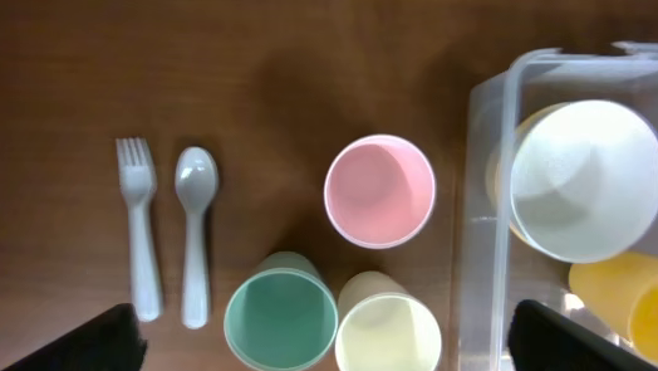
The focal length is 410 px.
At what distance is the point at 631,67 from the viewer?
0.279m

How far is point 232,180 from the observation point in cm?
35.6

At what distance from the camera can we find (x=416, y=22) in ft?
1.141

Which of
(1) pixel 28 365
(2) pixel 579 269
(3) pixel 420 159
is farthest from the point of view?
(2) pixel 579 269

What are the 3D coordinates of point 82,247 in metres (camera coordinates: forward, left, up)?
(0.356, 0.216, -0.054)

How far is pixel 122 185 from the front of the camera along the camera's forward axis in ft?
1.140

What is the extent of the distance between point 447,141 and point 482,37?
9.5 centimetres

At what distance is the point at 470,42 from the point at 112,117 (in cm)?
31.5

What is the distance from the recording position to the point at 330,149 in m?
0.357

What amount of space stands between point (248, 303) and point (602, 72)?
323 mm

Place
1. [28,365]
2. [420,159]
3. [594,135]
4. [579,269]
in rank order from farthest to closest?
[579,269] > [594,135] > [420,159] > [28,365]

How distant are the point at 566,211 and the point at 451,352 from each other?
6.53 inches

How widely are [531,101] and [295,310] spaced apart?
26.8 cm

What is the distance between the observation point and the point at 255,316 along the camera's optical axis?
1.106 ft

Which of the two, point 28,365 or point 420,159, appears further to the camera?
point 420,159

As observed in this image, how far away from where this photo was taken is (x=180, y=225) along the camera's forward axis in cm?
35.8

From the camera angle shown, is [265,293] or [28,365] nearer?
[28,365]

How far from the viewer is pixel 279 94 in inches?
13.75

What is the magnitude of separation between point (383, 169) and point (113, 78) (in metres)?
0.238

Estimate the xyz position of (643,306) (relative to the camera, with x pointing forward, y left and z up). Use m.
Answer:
(0.321, -0.250, -0.096)

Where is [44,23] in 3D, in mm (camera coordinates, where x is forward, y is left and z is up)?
(334, 236, 134)

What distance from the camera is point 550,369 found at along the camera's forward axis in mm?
80
